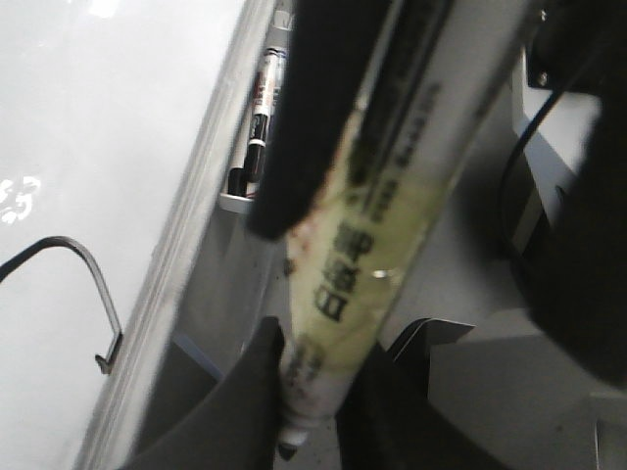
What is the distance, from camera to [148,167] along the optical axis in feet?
0.711

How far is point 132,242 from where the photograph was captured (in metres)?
0.204

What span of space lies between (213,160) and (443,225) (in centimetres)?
97.6

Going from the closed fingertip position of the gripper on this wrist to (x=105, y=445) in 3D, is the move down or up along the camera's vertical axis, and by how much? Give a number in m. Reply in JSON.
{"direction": "down", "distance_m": 0.052}

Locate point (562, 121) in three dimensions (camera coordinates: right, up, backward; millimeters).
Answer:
(199, 75, -390)

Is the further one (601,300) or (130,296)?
(130,296)

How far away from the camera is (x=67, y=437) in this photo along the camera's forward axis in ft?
0.565

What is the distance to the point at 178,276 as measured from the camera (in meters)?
0.214

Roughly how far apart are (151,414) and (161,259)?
6.2cm

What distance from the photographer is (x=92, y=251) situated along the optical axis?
19.1cm

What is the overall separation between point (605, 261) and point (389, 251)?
0.106 m

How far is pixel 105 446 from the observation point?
18.0 cm

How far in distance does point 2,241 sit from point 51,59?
0.074 meters

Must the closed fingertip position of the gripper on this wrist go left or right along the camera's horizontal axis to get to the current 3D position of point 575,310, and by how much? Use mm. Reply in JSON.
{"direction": "right", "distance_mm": 88}

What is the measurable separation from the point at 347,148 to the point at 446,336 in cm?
88.8

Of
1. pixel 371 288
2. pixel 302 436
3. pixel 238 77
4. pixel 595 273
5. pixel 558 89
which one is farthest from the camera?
pixel 558 89

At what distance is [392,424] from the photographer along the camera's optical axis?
0.235 ft

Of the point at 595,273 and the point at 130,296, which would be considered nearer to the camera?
the point at 595,273

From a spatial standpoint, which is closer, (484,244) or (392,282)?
(392,282)

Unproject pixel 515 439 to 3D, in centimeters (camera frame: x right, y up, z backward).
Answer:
(22.8, -25.3, -55.1)

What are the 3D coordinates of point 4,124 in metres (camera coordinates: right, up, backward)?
(-0.111, 0.033, -0.175)

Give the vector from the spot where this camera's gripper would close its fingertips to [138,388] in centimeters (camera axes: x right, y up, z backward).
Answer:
(-6.9, -3.5, -7.6)

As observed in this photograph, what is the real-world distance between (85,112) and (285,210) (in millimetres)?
164

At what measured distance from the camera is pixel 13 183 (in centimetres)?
17.5

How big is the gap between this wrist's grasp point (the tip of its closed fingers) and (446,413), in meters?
0.672

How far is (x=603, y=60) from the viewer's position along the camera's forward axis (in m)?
0.370

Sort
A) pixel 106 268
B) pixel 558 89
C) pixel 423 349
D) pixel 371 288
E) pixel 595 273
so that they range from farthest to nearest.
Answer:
pixel 423 349
pixel 558 89
pixel 106 268
pixel 595 273
pixel 371 288
